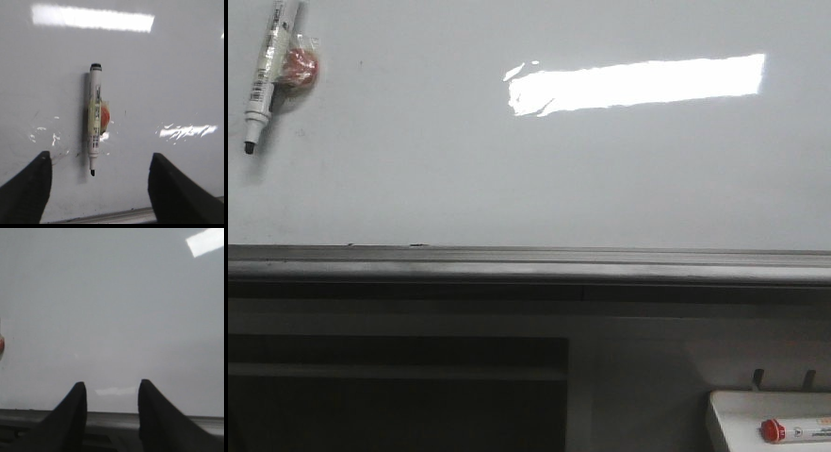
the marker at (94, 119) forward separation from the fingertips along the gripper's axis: 15.2 cm
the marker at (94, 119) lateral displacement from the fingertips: left by 0.8 cm
